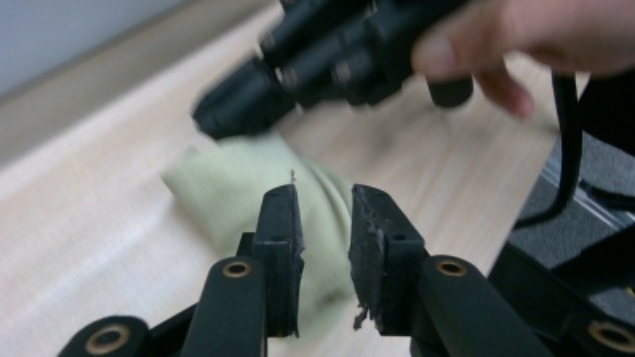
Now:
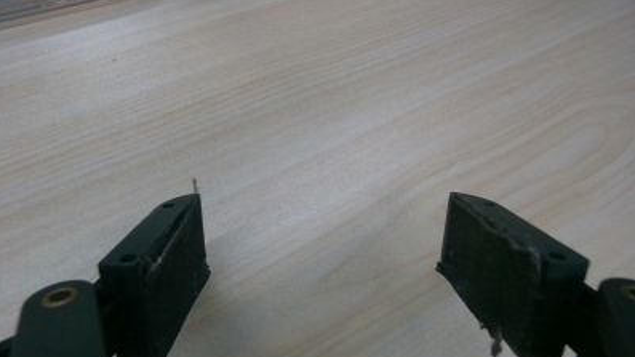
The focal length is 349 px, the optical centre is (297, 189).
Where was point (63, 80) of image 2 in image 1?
out of view
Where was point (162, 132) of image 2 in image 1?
out of view
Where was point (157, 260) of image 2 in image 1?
on the gripper
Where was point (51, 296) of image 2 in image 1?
on the gripper
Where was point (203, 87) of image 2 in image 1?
out of view
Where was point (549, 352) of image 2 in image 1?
on the gripper
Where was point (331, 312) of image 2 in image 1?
out of view
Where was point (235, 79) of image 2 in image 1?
out of view
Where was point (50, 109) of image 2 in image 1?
out of view
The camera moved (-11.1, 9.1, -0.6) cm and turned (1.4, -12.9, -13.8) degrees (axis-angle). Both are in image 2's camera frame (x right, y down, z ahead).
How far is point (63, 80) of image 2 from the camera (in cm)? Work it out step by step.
In image 1: out of view, so can't triangulate
Depth by eye ≈ 13.3 cm
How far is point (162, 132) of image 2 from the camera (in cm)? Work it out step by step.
In image 1: out of view, so can't triangulate
Depth by eye ≈ 12.9 cm
